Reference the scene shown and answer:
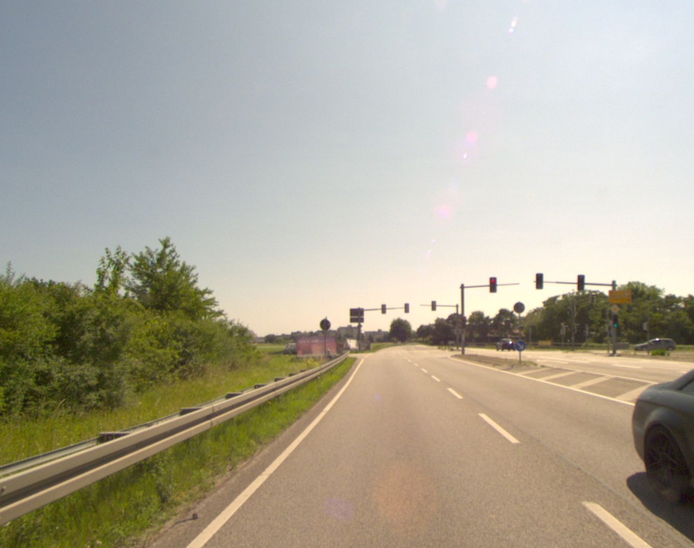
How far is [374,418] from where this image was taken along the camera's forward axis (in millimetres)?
10957

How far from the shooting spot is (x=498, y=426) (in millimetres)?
8891

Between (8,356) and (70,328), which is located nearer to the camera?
(8,356)

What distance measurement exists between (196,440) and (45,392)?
21.1 ft

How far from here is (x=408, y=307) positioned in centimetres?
7259

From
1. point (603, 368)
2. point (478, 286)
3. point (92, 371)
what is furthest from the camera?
point (478, 286)

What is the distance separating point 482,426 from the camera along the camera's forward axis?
8990mm

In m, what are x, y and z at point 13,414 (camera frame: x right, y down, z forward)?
(-6.18, 2.68, 9.95)

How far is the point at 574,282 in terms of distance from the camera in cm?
4285

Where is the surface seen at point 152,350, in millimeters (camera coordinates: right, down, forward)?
(-6243, 2576, 17151)

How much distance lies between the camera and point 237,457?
7180mm

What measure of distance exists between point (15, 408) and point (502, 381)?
14.3 m

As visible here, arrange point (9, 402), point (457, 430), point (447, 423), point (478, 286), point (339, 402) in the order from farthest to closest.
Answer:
point (478, 286) > point (339, 402) > point (9, 402) > point (447, 423) > point (457, 430)

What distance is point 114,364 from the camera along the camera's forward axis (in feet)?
41.2

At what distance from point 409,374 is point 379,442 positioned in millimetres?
16666

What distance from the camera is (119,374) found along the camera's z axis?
12080 millimetres

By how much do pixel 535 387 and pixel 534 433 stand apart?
768 cm

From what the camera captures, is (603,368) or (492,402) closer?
(492,402)

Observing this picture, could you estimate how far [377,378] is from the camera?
22221 millimetres

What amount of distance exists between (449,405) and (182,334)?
33.6ft

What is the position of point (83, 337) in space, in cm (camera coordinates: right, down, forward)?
(-612, 157, 1263)

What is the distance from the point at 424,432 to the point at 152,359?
31.6 ft

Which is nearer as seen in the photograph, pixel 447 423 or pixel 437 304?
pixel 447 423
